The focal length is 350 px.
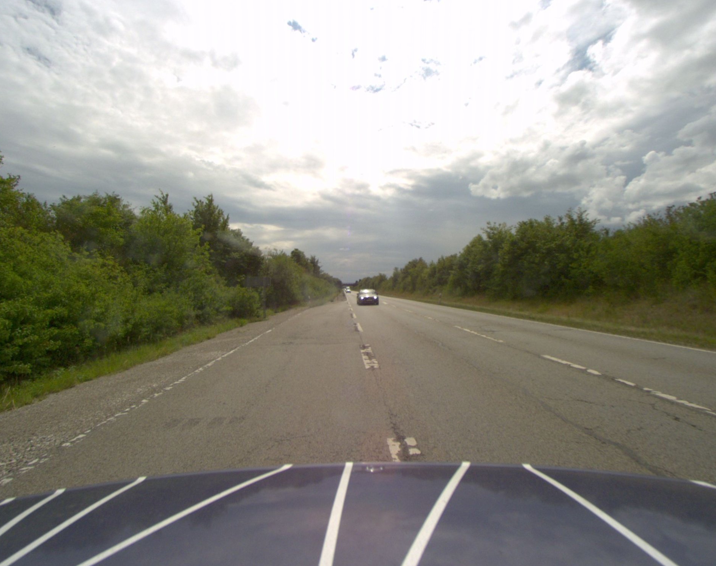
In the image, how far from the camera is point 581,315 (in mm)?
17496

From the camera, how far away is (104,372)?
782 cm

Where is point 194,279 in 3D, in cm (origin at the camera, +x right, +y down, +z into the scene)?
(-883, -20, 1828)

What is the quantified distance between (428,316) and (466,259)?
20.6m

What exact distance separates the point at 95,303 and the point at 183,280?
28.6ft

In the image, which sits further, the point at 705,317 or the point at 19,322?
the point at 705,317

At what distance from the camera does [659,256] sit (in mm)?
15912

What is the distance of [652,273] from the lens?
50.7 ft

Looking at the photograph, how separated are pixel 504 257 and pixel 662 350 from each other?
62.3ft

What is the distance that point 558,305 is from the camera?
67.0 feet

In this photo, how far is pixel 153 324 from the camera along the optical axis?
11.4 meters

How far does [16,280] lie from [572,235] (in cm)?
2474

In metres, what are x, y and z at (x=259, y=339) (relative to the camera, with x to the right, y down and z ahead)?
(-3.39, 1.92, 11.70)

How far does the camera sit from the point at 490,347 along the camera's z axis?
9333 mm

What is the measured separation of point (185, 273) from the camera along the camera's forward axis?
17125 millimetres

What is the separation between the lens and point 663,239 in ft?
55.2

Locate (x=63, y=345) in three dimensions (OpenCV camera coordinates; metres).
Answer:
(-6.70, 1.42, 7.65)

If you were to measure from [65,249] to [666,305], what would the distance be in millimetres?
21980

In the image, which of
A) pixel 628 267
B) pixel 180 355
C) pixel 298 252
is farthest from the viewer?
pixel 298 252

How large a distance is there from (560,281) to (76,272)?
23.2 meters

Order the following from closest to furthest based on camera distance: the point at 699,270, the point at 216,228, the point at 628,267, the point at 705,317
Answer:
the point at 705,317, the point at 699,270, the point at 628,267, the point at 216,228

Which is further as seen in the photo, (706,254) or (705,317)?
(706,254)

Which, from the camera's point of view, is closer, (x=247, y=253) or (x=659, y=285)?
(x=659, y=285)
